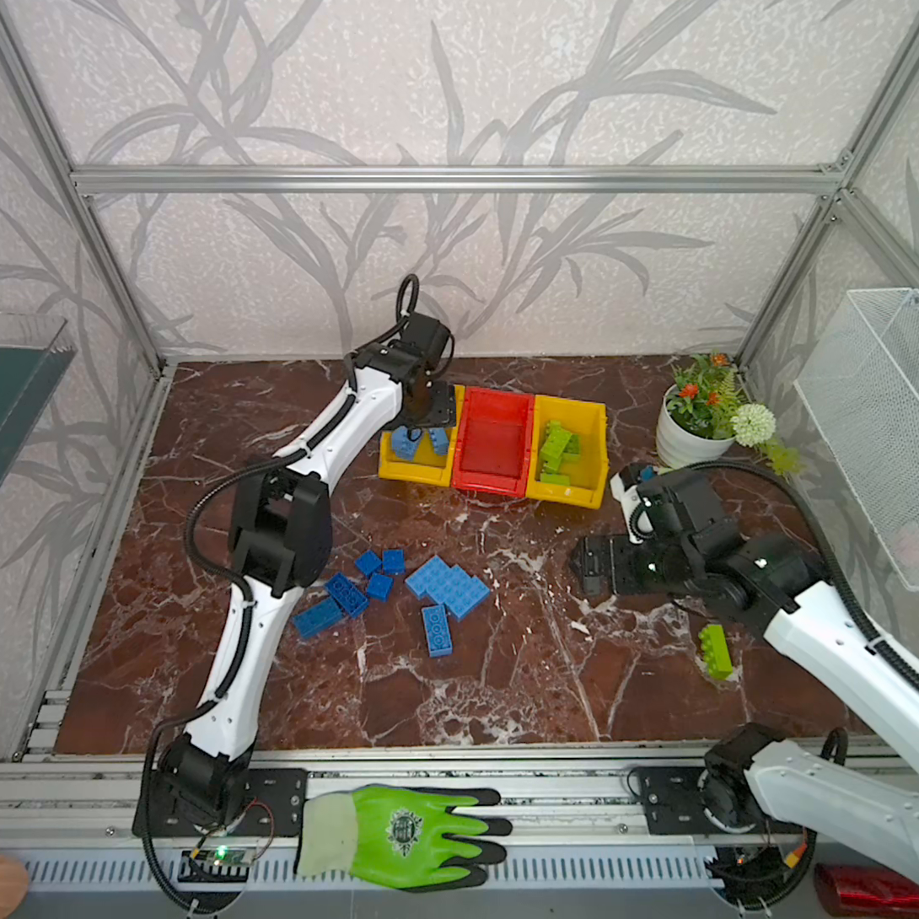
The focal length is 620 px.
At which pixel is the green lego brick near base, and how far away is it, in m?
(714, 647), 0.846 m
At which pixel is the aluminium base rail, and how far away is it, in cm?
(45, 803), 76.1 cm
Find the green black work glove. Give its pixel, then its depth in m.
(414, 840), 0.710 m
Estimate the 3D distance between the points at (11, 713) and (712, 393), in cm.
111.2
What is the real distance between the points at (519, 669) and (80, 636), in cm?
63.4
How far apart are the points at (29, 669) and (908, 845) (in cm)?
102.9
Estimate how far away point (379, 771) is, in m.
0.783
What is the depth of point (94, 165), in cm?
95.3
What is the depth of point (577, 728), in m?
0.809
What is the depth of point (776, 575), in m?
0.525
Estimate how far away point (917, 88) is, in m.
0.842
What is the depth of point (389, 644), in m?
0.882
